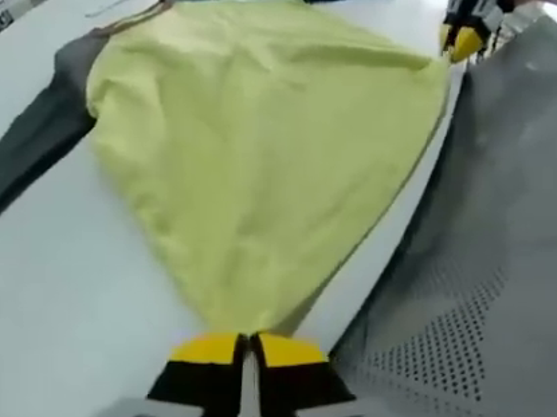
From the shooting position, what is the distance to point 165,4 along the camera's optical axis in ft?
1.060

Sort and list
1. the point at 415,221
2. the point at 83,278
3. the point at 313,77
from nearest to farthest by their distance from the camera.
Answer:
1. the point at 83,278
2. the point at 415,221
3. the point at 313,77

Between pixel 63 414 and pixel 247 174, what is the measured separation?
206 mm

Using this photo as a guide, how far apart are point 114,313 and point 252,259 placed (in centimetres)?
9.1

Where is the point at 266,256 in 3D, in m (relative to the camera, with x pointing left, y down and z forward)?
(0.007, 0.028, 0.163)

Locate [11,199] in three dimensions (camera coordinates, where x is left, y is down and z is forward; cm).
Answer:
(23.4, -1.0, 16.7)

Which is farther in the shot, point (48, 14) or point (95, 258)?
point (48, 14)

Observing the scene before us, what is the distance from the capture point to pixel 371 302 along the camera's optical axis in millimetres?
158

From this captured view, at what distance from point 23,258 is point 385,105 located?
0.327 m

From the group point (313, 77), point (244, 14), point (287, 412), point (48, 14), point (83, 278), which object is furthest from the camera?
point (48, 14)

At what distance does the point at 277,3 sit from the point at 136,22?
0.657 feet

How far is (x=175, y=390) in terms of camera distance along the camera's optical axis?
6.8 centimetres

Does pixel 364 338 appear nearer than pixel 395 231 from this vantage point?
Yes

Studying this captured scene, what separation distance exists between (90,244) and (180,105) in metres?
0.128

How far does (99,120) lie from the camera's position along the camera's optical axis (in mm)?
191

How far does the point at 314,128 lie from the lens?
209 mm

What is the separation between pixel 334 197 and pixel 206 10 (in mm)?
318

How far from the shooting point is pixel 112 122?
0.191 metres

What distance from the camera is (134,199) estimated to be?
17.2 centimetres

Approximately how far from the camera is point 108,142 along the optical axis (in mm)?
184

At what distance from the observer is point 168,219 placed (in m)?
0.168

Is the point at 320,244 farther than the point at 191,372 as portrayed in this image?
Yes

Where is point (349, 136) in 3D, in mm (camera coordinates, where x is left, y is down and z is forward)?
(-56, -56, 209)
